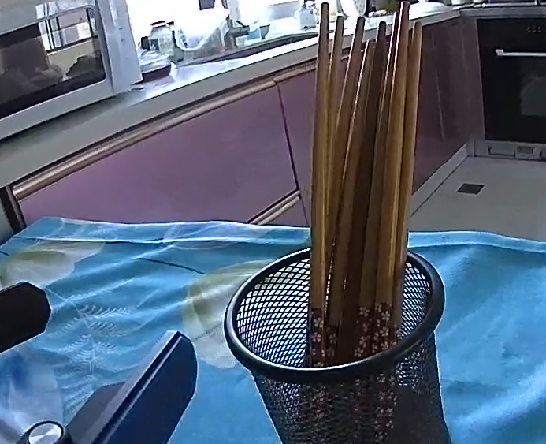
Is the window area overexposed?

Yes, the window area at the top is very bright and washed out.

Q: distance between pixel x=502, y=184 and the holder at pixel x=354, y=412? Use m.

2.188

What's the depth of pixel x=502, y=184 in this frame? Use m.

2.080

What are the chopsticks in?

a black mesh holder

Find the distance between the microwave at pixel x=46, y=61 and the camera. Use m.

0.939

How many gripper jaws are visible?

Two gripper jaws are visible.

